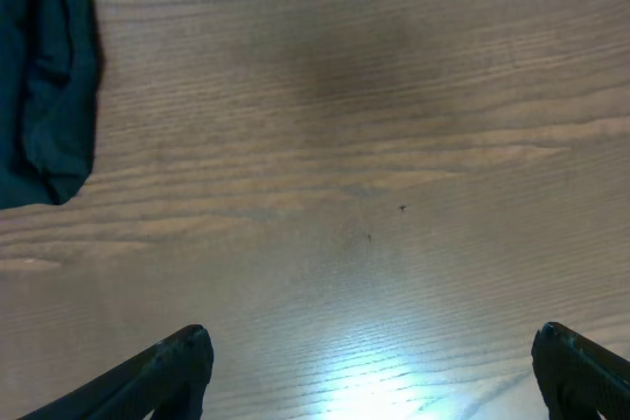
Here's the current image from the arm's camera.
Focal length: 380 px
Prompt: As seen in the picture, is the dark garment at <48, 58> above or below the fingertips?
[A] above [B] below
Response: [A]

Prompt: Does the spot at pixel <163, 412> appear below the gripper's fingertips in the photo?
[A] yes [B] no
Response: [A]

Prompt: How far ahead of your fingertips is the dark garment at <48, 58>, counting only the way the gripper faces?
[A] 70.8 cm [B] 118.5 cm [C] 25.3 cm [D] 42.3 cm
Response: [C]

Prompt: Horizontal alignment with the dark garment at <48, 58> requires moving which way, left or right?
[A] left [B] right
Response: [A]

